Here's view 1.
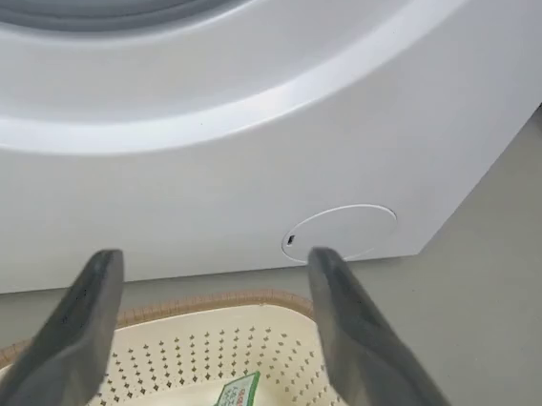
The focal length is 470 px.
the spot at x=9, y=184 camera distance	0.33 metres
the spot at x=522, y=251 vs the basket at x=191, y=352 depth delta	0.22 metres
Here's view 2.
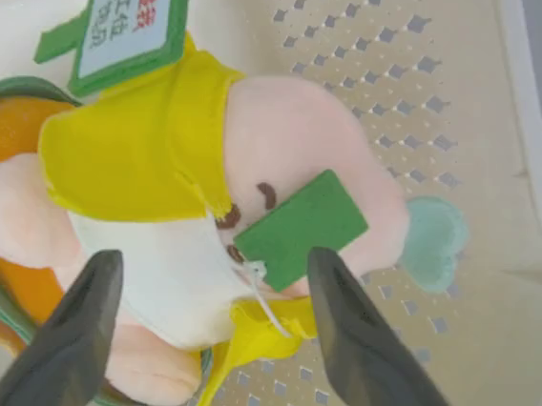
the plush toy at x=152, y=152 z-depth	0.12 metres
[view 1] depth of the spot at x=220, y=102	0.32 metres
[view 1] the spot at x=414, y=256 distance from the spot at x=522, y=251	0.14 metres
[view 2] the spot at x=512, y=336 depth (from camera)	0.14 metres
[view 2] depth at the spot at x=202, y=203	0.11 metres
